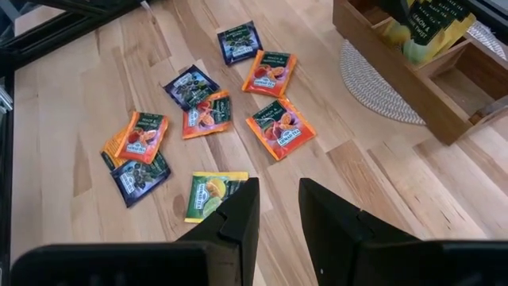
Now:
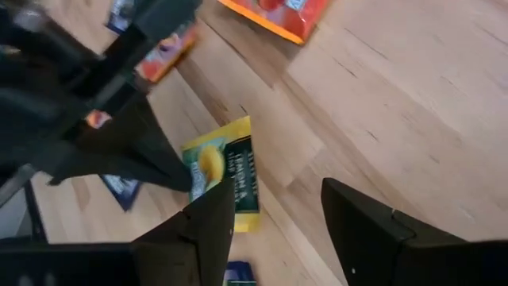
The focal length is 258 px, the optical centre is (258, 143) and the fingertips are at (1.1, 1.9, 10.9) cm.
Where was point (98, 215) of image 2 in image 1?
[94, 204]
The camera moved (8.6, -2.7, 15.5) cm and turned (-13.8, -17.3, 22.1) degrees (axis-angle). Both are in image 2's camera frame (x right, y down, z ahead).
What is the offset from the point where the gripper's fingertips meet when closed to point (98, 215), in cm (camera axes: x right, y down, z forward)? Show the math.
Same point in image 1: (94, 204)
Lens distortion: small
Corrected for the turn = (94, 204) rotated by (13.8, 17.3, -22.1) degrees = (209, 173)
Disparity in x = 209 − 98 = 111 px
Pixels from centre = 209 − 258 = -49 px
Depth = (focal length × move right − pixels from centre × move ahead) ÷ disparity = (258 × 8.6 − (-49) × 15.5) ÷ 111 = (2218.8 − (-759.5)) ÷ 111 = 2978.3 ÷ 111 = 26.8 cm
Right of the camera ≈ -16.8 cm
Down from the camera ≈ 7.6 cm
From the fingertips = (right, down, depth) − fingertips = (-16.8, 7.6, 26.8) − (1.1, 1.9, 10.9) = (-17.9, 5.7, 15.9) cm
Is that point where the fingertips would close? no
